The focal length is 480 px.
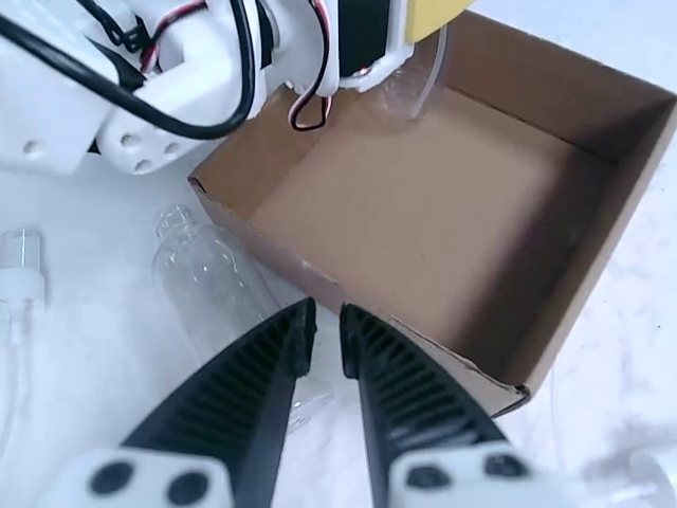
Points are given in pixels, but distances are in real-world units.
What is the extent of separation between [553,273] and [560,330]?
78mm

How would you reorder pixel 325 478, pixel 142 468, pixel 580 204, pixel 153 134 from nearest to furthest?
pixel 142 468 → pixel 153 134 → pixel 325 478 → pixel 580 204

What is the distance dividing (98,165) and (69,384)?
130 mm

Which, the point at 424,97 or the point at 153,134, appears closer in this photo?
the point at 153,134

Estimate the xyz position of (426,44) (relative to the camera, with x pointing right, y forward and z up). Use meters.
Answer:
(0.044, 0.272, 0.119)

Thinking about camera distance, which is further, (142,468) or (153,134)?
(153,134)

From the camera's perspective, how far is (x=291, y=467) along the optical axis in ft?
0.646

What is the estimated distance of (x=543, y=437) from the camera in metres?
0.199

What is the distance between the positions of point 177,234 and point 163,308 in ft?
0.143

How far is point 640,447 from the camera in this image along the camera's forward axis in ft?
0.641

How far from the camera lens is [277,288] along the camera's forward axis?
0.238 meters

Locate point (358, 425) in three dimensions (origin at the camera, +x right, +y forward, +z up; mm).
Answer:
(4, 204, -73)

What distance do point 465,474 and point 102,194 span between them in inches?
10.33

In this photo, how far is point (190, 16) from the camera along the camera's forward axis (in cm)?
14.0

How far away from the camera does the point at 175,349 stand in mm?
224

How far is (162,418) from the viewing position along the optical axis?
0.287 ft

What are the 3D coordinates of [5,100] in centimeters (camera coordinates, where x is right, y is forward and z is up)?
(-7.3, 10.1, 3.3)

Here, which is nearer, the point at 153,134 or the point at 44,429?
the point at 153,134

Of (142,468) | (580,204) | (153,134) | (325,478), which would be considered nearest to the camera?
(142,468)

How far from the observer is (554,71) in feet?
0.774

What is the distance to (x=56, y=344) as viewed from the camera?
0.752 feet

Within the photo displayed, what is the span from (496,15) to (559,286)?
21.6 centimetres

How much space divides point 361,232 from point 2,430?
0.615 ft
